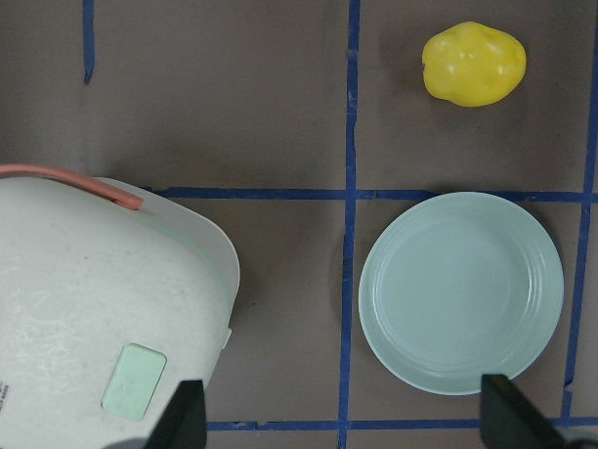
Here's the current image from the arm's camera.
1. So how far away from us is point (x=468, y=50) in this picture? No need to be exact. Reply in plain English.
Roughly 38 cm from the viewpoint.
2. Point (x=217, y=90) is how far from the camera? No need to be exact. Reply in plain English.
Somewhere near 43 cm.
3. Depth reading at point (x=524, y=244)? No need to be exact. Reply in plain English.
Depth: 44 cm.
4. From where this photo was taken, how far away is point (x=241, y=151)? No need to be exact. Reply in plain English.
I'd estimate 43 cm.
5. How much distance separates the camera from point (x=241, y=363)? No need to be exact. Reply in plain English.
Estimated at 46 cm.
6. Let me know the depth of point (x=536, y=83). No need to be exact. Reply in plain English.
The camera is 43 cm from point (x=536, y=83).
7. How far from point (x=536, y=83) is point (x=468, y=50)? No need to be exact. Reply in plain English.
Roughly 10 cm in a straight line.
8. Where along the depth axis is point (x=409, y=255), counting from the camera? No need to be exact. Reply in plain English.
The camera is 44 cm from point (x=409, y=255).
